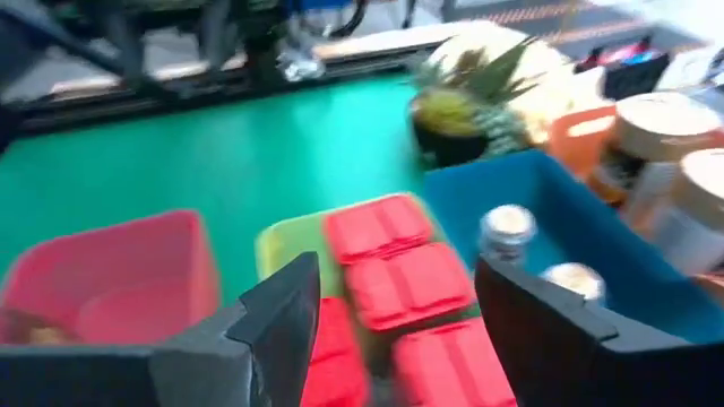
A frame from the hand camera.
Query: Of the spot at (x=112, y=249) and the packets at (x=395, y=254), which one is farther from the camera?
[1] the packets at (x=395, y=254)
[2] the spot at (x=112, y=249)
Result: 2
